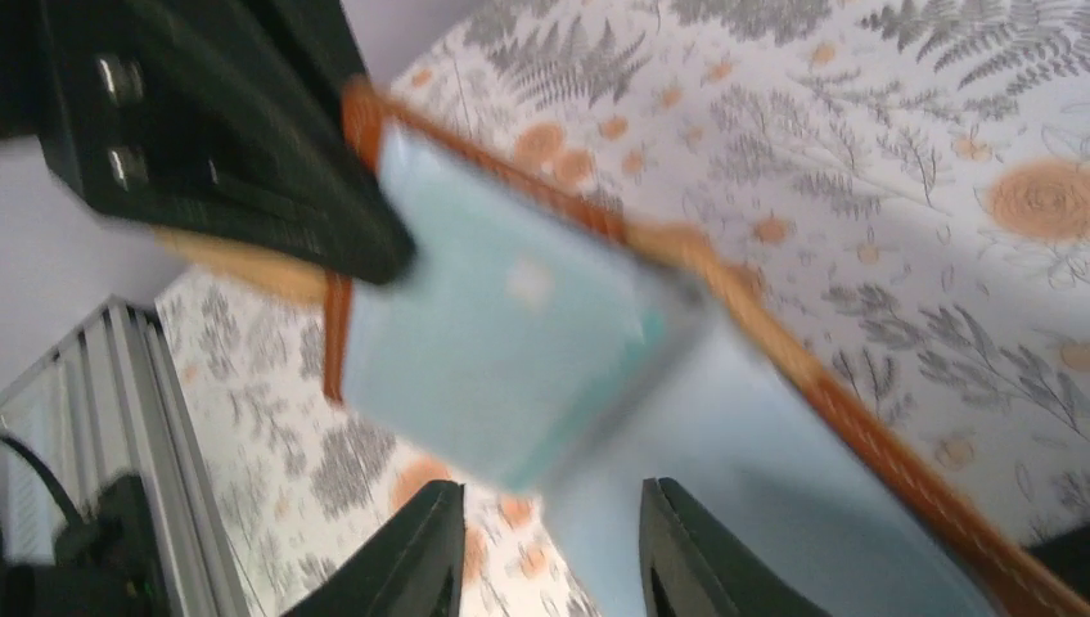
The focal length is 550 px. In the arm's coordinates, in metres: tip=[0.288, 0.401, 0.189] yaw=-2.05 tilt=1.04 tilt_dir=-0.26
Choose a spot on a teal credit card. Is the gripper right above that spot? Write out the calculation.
Teal credit card: pixel (505, 346)
Going straight down, the gripper lands at: (622, 547)
Gap right in the image ≈ -0.014 m
Gap up in the image ≈ 0.037 m
Image right, in the arm's axes = (cos(yaw), sin(yaw)) = (cos(-2.05), sin(-2.05)) = (-0.461, -0.887)
Image up, in the arm's axes = (-sin(yaw), cos(yaw)) = (0.887, -0.461)
Move = gap right × image right + gap up × image up = -0.014 × (-0.461, -0.887) + 0.037 × (0.887, -0.461) = (0.039, -0.005) m
Goal = tip + move = (0.288, 0.401) + (0.039, -0.005) = (0.327, 0.396) m
Length of the move = √(0.039² + (-0.005)²) = 0.039 m
Lined up (within 0.02 m)? 0.039 ≥ 0.02, so no
